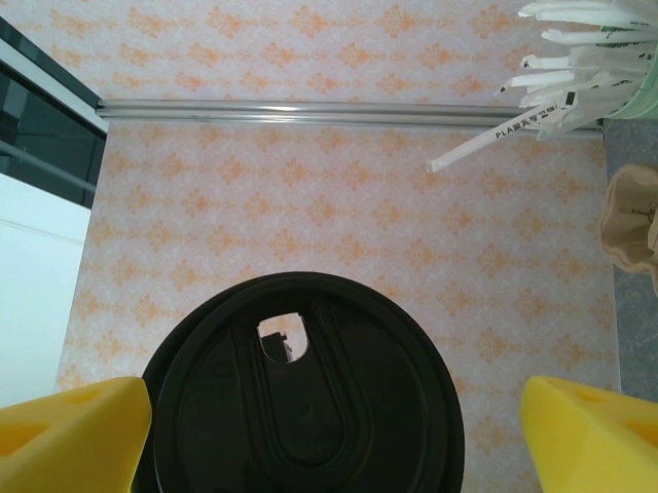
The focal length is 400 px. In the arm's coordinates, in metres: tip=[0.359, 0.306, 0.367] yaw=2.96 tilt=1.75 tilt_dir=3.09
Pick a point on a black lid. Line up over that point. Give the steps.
Black lid: pixel (360, 415)
Going straight down, the gripper lands at: (334, 394)
Gap right in the image ≈ -0.001 m
Gap up in the image ≈ 0.005 m, after correcting for the viewing angle (in raw pixels, the point is below the landing spot)
Image right, in the arm's axes = (cos(yaw), sin(yaw)) = (cos(2.96), sin(2.96)) = (-0.984, 0.181)
Image up, in the arm's axes = (-sin(yaw), cos(yaw)) = (-0.181, -0.984)
Move = gap right × image right + gap up × image up = -0.001 × (-0.984, 0.181) + 0.005 × (-0.181, -0.984) = (0.000, -0.005) m
New position = tip + move = (0.359, 0.306) + (0.000, -0.005) = (0.359, 0.301) m
Distance to move = √(0.000² + (-0.005)²) = 0.005 m
Lined up to begin with (within 0.02 m)? 0.005 < 0.02, so yes
